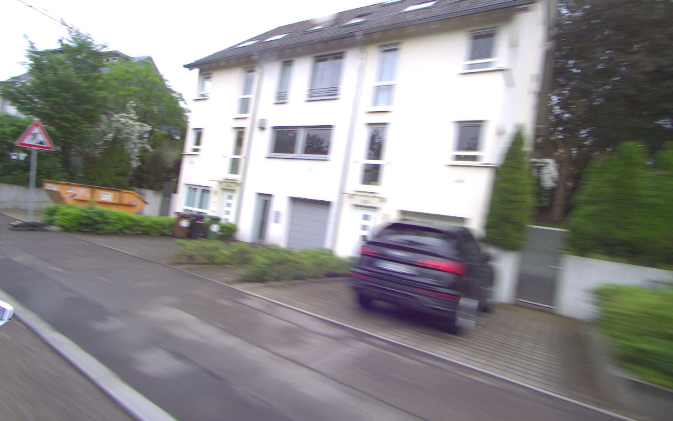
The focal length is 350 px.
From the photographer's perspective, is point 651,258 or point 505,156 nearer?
point 651,258

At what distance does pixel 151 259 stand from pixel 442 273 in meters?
6.31

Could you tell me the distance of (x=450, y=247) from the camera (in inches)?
194

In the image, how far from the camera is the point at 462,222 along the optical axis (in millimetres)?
10670

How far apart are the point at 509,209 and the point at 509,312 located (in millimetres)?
2661

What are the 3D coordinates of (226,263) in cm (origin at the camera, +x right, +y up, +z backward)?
(-264, -99, -819)

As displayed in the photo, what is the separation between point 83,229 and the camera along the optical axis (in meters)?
10.6

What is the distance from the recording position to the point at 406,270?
4.92m

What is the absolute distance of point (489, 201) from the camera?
9.94 metres

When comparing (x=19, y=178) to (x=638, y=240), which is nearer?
(x=638, y=240)

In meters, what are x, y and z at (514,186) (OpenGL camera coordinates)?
(4.78, 0.87, -9.37)

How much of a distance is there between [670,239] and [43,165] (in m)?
22.3

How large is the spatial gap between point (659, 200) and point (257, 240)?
13.0 m

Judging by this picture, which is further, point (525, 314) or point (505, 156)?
point (505, 156)

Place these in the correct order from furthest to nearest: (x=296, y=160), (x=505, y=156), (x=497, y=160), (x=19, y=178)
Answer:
(x=19, y=178) → (x=296, y=160) → (x=497, y=160) → (x=505, y=156)

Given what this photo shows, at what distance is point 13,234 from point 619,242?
48.8 ft

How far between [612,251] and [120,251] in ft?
39.2

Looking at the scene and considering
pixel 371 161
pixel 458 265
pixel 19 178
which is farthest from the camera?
pixel 19 178

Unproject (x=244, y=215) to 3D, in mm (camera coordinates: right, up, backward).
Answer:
(-4148, 165, -15356)

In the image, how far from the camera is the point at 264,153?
15.1 m

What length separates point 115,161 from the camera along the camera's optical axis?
18.7 meters

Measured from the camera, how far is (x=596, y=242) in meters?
8.44

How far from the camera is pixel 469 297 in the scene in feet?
16.9
